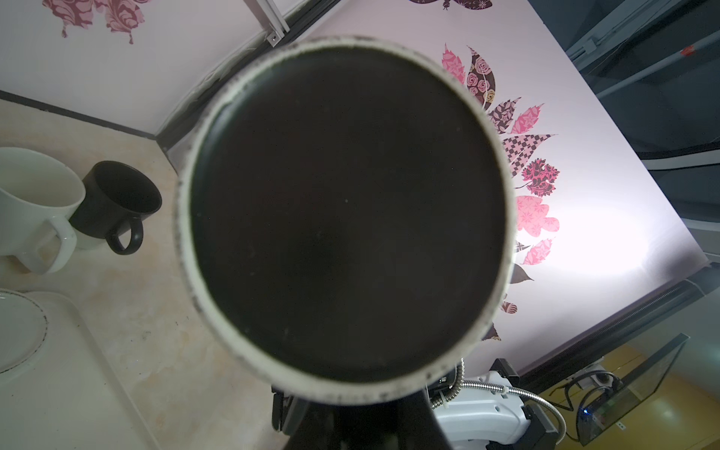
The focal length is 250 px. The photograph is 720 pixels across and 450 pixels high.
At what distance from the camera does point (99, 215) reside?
1.113 feet

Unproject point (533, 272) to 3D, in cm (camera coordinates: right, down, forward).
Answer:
(42.0, 13.5, 62.8)

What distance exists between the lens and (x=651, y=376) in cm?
45.9

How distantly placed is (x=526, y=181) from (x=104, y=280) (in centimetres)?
83.7

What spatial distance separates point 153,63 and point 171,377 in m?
0.59

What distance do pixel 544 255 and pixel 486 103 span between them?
0.38 meters

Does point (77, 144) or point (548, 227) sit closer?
point (77, 144)

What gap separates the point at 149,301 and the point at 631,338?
3.287 feet

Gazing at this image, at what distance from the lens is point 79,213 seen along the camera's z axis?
33.5cm

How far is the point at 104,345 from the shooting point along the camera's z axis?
12.81 inches

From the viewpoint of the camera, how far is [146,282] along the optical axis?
418 millimetres

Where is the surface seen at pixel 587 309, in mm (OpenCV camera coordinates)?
(547, 218, 616)

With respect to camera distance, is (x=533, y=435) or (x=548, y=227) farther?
(x=548, y=227)

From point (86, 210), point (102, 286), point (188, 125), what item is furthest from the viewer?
point (188, 125)

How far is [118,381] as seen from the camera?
1.015 ft

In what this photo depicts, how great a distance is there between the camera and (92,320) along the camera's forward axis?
1.082 feet

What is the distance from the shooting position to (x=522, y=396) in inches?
12.57

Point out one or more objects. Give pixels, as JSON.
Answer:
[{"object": "white mug", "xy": [35, 203]}, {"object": "small black mug", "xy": [117, 203]}]
